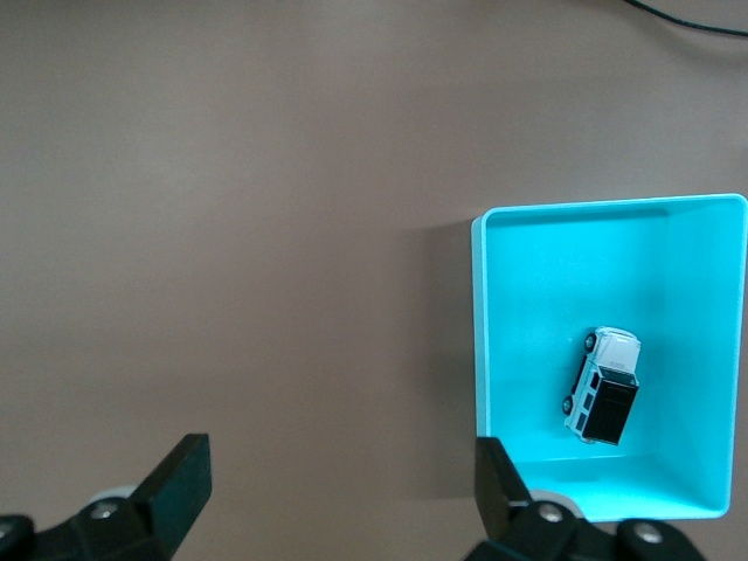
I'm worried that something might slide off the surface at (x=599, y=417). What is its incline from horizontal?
about 3°
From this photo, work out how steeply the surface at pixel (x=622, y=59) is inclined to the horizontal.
about 0°
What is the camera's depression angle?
about 81°
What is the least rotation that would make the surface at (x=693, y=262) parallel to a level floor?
about 87°
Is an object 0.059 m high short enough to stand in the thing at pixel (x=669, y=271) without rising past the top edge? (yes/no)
yes
